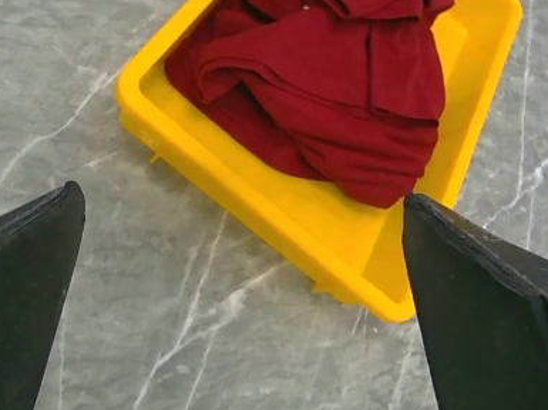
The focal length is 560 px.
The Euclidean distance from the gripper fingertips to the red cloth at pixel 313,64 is 26 centimeters.
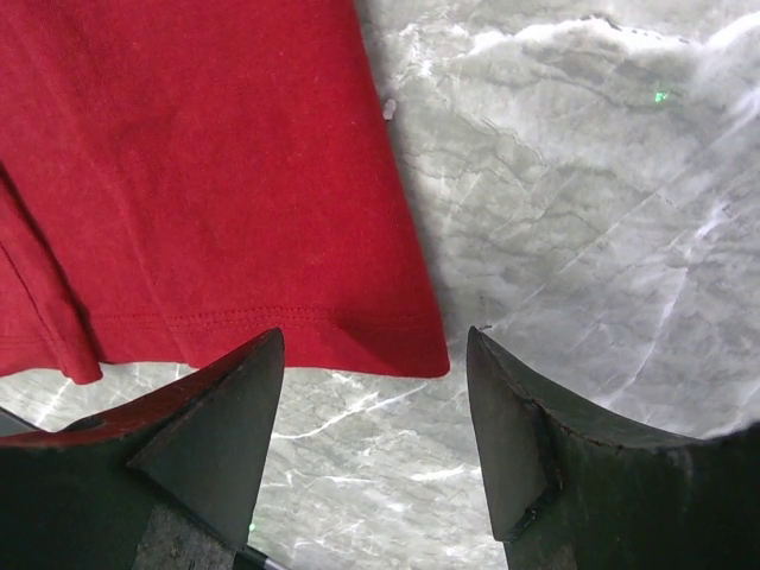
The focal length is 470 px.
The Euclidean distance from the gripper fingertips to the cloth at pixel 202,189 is 8 centimeters.
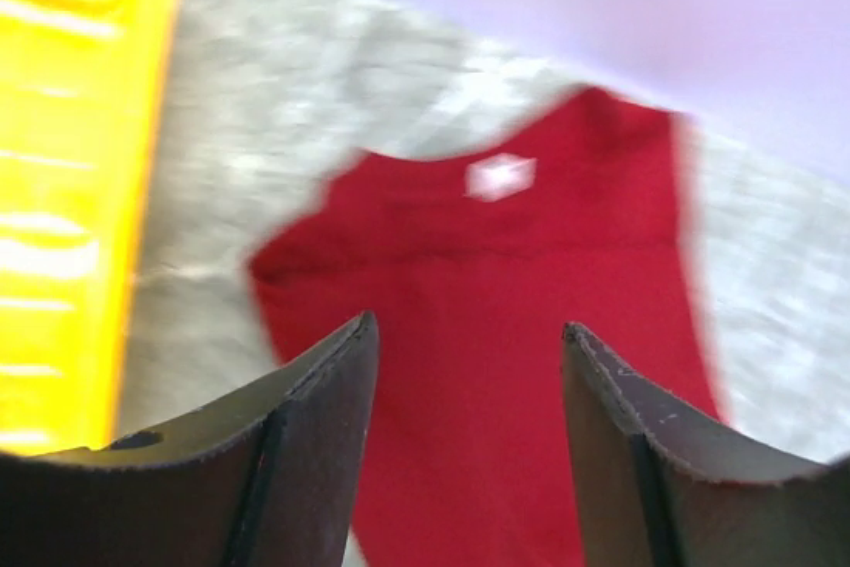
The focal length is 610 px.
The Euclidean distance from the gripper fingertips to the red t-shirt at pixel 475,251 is 20 centimeters.
